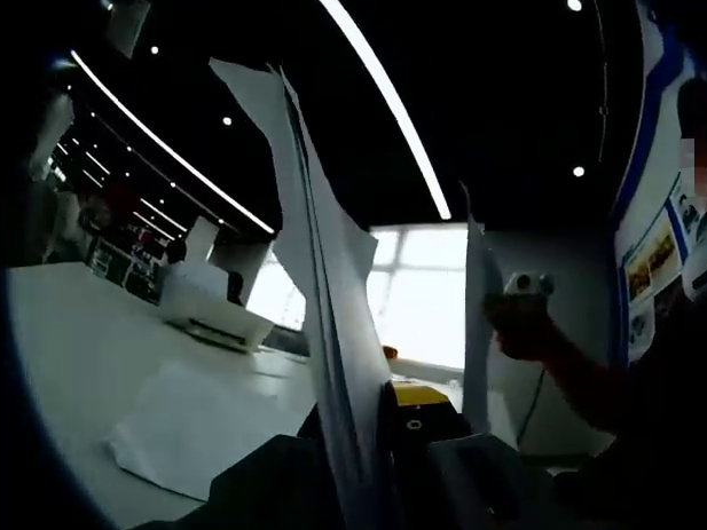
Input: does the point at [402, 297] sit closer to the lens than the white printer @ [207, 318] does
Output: No.
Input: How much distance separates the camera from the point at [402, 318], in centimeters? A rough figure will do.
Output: Roughly 269 centimeters.
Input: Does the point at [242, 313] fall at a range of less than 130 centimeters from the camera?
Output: Yes.
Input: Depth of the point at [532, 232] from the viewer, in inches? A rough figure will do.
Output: About 89 inches from the camera.
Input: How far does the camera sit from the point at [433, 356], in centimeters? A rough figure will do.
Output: Somewhere near 230 centimeters.
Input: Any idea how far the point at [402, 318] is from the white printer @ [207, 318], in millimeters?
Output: It's about 2302 millimeters.
